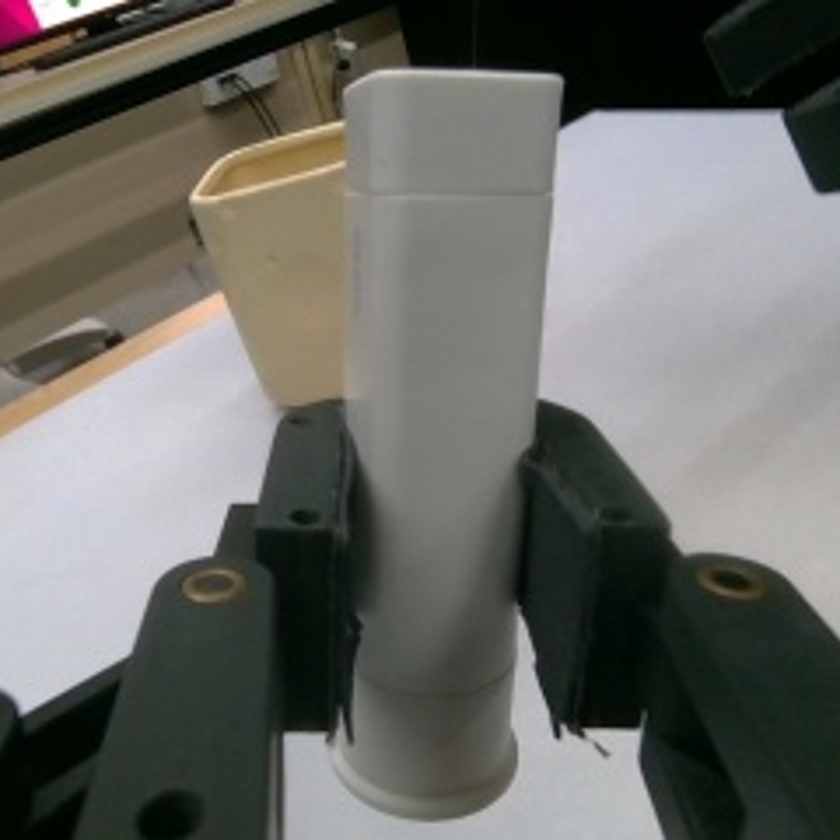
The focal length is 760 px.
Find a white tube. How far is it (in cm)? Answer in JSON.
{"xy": [446, 439], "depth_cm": 8.8}
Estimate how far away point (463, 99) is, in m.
0.08
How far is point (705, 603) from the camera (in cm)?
6.7
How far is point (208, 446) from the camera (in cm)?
36.6
